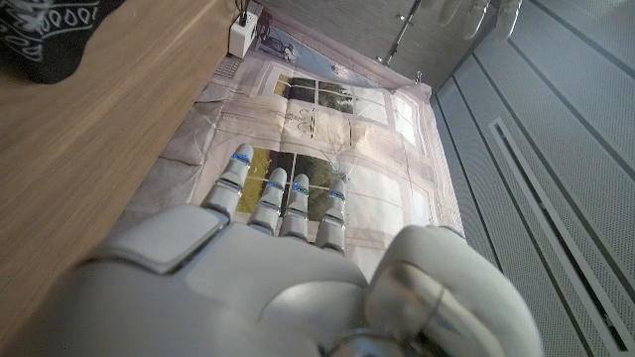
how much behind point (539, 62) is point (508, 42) approx. 0.23 m
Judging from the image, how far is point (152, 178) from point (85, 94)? approx. 0.21 m
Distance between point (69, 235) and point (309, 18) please approx. 1.87 m
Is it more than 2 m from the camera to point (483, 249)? no
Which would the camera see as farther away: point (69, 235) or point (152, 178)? point (152, 178)
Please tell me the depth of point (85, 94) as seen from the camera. approx. 0.24 m
